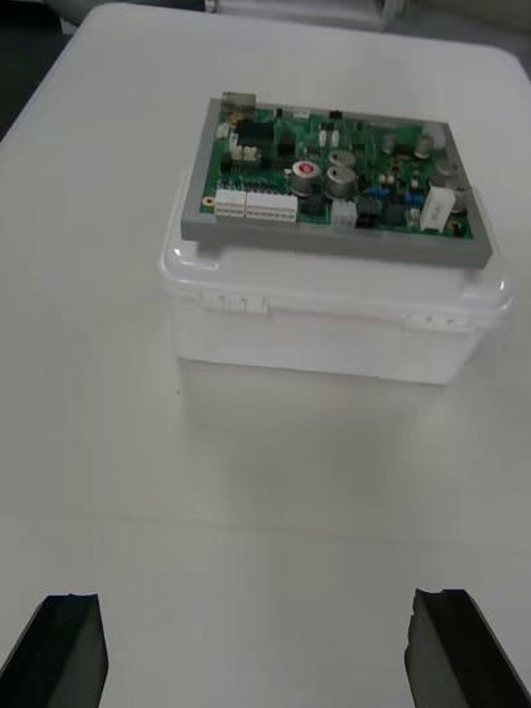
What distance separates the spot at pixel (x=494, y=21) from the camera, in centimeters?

168.5 centimeters.

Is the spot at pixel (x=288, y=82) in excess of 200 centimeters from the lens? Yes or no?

No.

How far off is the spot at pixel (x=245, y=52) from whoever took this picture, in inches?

33.0 inches.

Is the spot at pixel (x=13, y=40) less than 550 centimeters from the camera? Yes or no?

Yes.

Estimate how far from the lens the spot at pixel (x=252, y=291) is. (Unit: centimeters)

35.3 centimeters.

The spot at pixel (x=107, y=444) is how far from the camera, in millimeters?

383 millimeters.

